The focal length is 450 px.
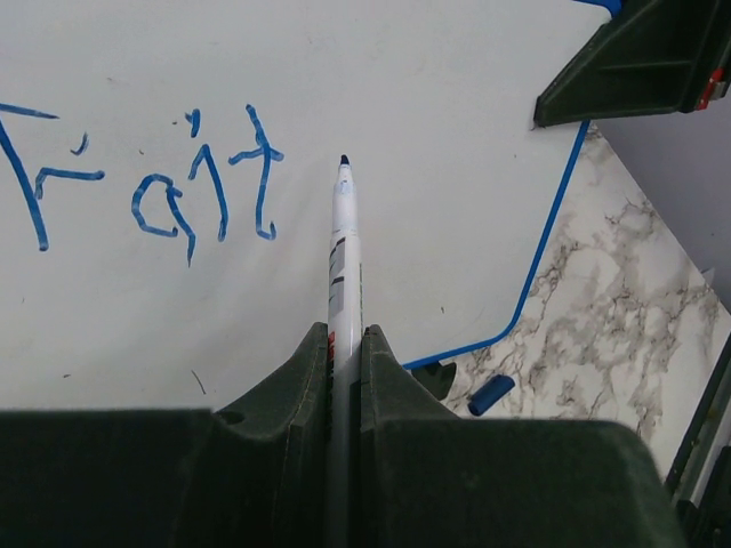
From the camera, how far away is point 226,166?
0.161 metres

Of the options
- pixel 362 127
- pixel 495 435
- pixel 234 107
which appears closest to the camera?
pixel 495 435

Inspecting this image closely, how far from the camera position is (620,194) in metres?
0.493

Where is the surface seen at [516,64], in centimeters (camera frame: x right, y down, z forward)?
(6.7, -9.7, 20.0)

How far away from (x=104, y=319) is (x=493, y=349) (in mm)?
271

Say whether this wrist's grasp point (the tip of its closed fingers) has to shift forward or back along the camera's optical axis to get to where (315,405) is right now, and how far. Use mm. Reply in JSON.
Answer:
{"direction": "back", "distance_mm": 58}

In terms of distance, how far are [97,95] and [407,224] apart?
0.133 m

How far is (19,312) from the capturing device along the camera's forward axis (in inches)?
6.02

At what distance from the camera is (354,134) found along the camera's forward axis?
0.179 meters

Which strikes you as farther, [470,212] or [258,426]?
[470,212]

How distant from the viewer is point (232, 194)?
168 mm

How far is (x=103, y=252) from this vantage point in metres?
0.156

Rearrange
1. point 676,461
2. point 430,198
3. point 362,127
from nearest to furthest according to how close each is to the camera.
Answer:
point 362,127 < point 430,198 < point 676,461

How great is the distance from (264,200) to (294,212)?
0.014 metres

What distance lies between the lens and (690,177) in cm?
52.1

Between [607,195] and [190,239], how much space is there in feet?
1.497

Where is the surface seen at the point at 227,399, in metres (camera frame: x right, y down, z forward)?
(-0.070, 0.059, 0.221)

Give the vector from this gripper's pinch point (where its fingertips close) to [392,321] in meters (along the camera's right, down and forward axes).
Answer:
(0.020, 0.005, 0.099)

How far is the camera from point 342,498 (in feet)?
0.307

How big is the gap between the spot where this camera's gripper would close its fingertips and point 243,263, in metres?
0.063

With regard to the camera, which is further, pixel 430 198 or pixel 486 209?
pixel 486 209

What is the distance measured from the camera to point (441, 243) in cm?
23.5

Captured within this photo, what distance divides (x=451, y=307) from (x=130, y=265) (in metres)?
0.174

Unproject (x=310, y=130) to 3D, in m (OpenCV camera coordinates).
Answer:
(-0.022, -0.056, 0.169)

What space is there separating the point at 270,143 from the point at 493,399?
24.6 cm

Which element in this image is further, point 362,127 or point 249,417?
point 362,127

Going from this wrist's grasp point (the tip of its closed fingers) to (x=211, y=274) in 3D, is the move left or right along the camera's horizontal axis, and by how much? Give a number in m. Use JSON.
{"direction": "left", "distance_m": 0.057}
